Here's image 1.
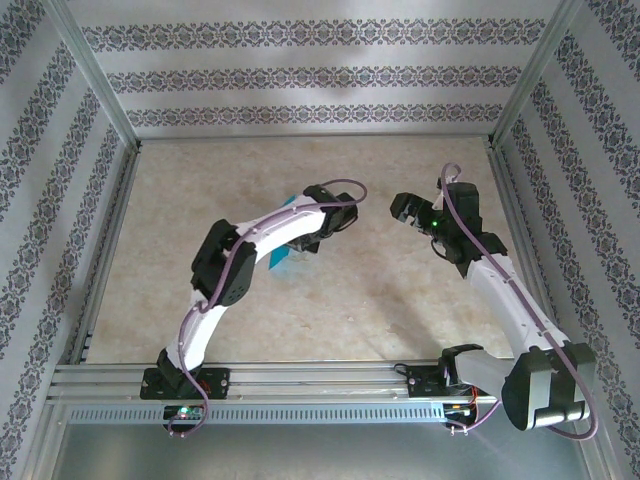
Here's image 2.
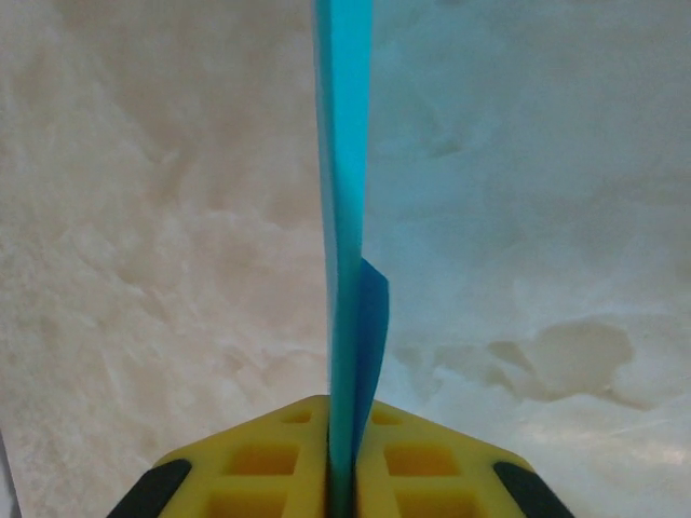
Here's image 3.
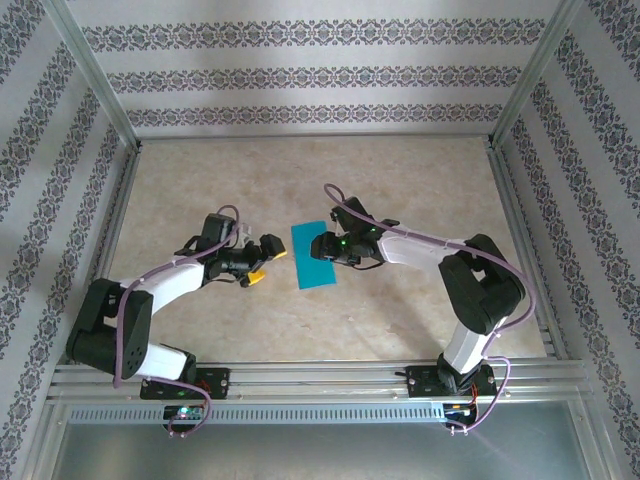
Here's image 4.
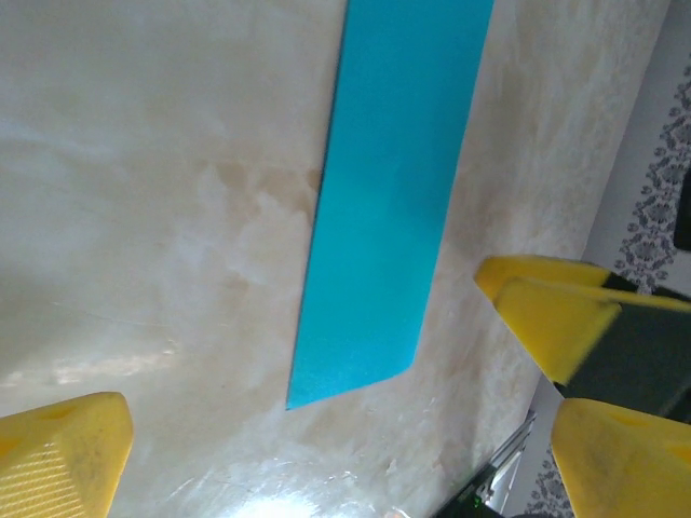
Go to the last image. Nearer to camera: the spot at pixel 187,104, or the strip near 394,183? spot at pixel 187,104
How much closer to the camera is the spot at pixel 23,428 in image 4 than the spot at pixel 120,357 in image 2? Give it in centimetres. 20.2
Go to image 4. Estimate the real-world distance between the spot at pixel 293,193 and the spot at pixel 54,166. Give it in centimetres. 7.3
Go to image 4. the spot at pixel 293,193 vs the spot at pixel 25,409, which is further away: spot at pixel 293,193
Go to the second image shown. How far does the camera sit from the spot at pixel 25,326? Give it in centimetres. 34.7
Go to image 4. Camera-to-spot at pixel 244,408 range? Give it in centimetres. 16.2
